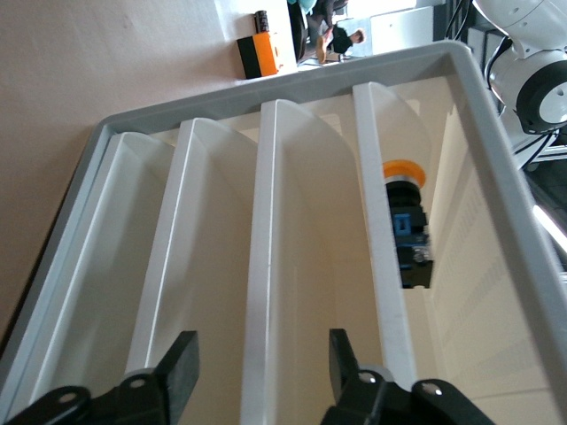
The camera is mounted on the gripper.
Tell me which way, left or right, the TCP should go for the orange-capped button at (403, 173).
Right.
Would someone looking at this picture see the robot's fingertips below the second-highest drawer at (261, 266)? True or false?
True.
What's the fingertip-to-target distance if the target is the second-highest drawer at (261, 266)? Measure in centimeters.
4.1 centimeters.
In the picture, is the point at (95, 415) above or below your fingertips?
Below.
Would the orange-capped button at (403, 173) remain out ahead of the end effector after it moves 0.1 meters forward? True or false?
False.
